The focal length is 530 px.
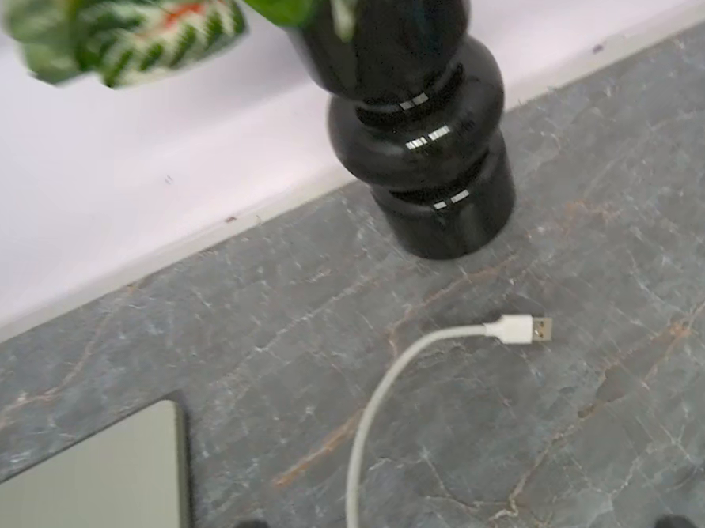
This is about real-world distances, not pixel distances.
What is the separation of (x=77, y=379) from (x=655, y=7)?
0.526m

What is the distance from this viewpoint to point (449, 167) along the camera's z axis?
283 mm

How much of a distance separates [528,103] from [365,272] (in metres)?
0.177

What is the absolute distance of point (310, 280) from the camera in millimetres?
387

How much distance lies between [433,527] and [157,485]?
0.164 m

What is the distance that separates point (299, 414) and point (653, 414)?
0.658ft

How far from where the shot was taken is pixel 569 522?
24.1 cm

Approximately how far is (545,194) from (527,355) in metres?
0.111

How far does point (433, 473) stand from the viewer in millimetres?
280

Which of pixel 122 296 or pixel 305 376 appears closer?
pixel 305 376

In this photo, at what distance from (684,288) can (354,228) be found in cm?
22.4

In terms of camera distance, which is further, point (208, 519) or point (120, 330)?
point (120, 330)

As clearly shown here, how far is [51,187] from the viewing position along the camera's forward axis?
43.5 cm

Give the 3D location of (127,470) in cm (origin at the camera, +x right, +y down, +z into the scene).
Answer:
(-12.9, 11.5, 34.8)

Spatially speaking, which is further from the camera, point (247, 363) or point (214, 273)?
point (214, 273)

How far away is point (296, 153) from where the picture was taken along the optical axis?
451 mm

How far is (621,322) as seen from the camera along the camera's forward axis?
0.910 ft

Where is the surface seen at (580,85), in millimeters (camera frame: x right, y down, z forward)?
(176, -129, 381)

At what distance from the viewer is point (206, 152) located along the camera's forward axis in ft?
1.434

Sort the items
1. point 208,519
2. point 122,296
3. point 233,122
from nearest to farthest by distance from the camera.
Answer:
point 208,519 < point 233,122 < point 122,296

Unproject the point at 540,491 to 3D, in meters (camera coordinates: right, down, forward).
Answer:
(0.093, 0.105, 0.252)

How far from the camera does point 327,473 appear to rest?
0.307 m

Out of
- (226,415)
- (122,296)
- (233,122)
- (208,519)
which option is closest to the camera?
(208,519)
